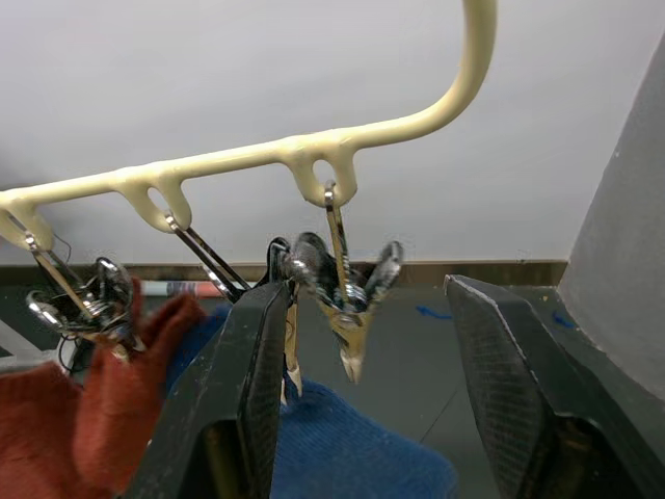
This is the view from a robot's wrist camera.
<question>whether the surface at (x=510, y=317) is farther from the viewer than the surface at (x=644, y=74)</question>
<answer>No.</answer>
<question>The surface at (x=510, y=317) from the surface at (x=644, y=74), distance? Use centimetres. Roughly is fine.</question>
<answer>91 centimetres.</answer>
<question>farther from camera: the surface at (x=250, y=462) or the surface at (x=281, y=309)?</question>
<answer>The surface at (x=281, y=309).</answer>
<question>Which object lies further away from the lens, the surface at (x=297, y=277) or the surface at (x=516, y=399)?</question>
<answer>The surface at (x=297, y=277).</answer>
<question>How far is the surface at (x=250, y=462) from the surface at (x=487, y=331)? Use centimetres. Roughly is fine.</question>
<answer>5 centimetres.</answer>
